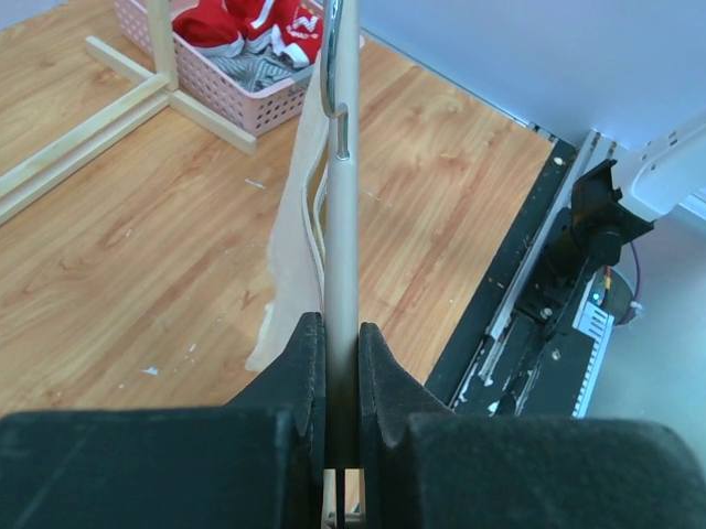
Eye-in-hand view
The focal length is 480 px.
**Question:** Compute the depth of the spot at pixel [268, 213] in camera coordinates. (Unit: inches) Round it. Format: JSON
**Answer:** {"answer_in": 22}

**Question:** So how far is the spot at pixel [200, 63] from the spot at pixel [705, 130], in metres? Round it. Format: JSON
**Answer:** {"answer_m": 0.52}

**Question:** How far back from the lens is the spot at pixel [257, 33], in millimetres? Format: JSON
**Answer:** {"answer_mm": 641}

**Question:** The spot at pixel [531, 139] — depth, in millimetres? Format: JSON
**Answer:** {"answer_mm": 750}

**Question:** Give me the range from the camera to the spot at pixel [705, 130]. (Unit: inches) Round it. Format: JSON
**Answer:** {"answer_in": 16}

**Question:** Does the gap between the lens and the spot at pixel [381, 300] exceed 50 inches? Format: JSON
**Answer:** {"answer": false}

